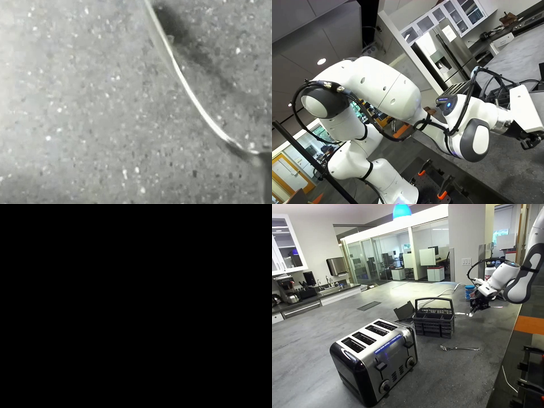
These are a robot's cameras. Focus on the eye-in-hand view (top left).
The spot at pixel <267, 139> has a depth from the camera of twenty-three centimetres.
The range from the camera to the spoon @ <160, 36> is twenty-seven centimetres.
The range from the camera to the spot at pixel <31, 114> is thirty-two centimetres.
The depth of the spot at pixel <118, 152> is twenty-eight centimetres.
From the camera's viewpoint, the closer of the spot at pixel <148, 198> and the spot at pixel <46, 180> is the spot at pixel <148, 198>.
The 3D distance between the spot at pixel <46, 180> and the spoon @ <160, 36> comes to eleven centimetres.
Measured from the camera, the spot at pixel <34, 167> is thirty-two centimetres away.
The distance from the spot at pixel <118, 152> to the spot at pixel <58, 187> is five centimetres.
